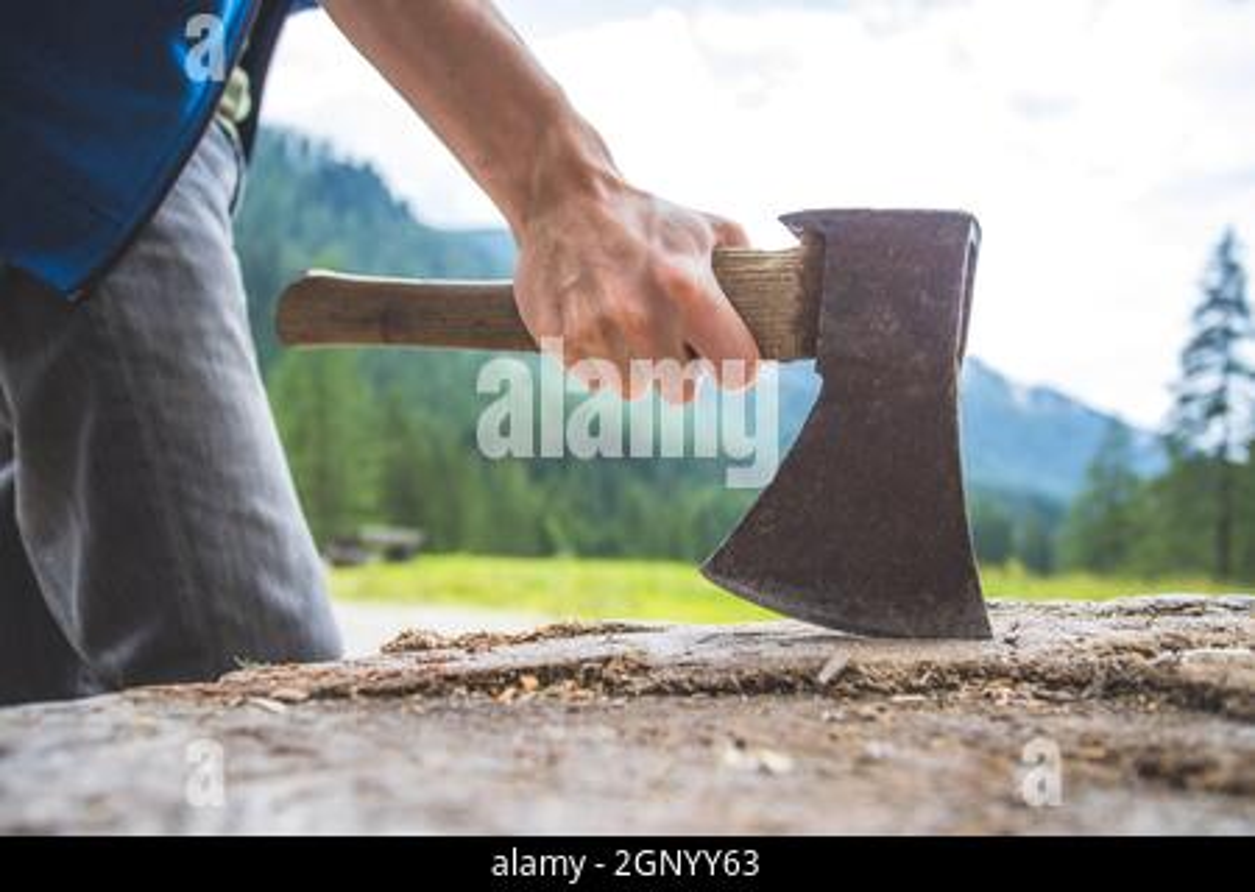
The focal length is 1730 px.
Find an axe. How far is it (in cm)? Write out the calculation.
Position in the image: (854, 439)
Edge pixels: (308, 277), (960, 466)
Span in pixels = sqrt((960 - 308)**2 + (466 - 277)**2) = 679 px
Actual span ~ 29.4 cm
Distance from the camera = focal length * actual span / span in pixels = 1730 * 29.4 / 679 = 74.9 cm
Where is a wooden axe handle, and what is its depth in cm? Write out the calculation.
Position in the image: (500, 324)
Edge pixels: (277, 319), (812, 296)
Span in pixels = sqrt((812 - 277)**2 + (319 - 296)**2) = 535 px
Actual span ~ 27.2 cm
Distance from the camera = focal length * actual span / span in pixels = 1730 * 27.2 / 535 = 88.0 cm
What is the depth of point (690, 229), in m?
0.807
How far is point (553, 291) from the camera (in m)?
0.805
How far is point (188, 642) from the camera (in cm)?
93.1
